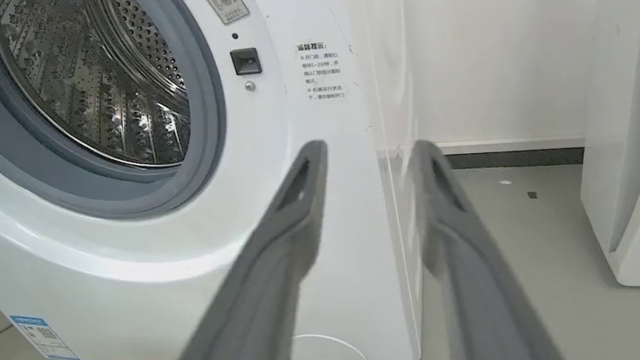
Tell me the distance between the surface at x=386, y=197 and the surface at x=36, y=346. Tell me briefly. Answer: ~0.668 m
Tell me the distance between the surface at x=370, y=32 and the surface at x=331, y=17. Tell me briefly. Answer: ~0.051 m
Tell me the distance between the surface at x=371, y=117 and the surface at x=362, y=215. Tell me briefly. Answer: ~0.103 m
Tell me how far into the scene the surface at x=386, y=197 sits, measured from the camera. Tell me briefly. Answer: Estimated at 0.377 m.
